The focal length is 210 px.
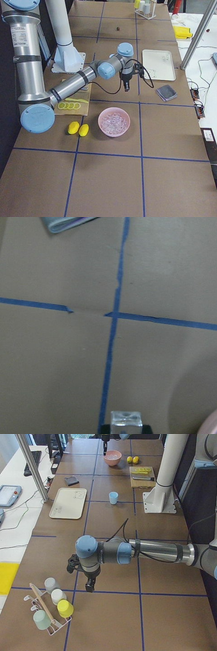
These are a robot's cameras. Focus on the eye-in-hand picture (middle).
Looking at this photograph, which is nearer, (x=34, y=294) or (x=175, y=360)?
(x=175, y=360)

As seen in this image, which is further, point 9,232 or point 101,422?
point 9,232

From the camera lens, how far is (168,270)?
1.173 ft

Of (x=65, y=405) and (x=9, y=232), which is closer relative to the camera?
(x=65, y=405)

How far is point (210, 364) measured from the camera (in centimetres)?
34.0

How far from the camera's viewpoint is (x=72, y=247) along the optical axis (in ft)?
1.23

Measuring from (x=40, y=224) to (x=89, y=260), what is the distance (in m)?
0.12

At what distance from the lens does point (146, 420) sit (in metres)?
0.34

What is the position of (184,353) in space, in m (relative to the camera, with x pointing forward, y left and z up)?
(0.345, -0.125, -0.046)

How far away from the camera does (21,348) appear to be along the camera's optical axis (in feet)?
1.20

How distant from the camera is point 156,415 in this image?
33.9 cm

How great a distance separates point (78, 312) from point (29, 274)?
0.376 ft

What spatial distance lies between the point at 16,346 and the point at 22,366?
3.7 centimetres

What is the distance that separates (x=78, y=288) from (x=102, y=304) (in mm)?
51

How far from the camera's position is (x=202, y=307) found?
13.73 inches

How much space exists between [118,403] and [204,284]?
0.802 ft

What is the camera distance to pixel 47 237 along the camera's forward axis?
378 millimetres

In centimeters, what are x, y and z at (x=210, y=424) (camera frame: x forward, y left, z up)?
(25.7, -12.6, -12.2)

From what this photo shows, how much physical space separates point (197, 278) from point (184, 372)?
0.514 feet

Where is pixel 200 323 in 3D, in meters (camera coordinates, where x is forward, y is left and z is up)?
(0.347, -0.153, 0.003)

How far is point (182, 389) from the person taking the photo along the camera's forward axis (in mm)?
340
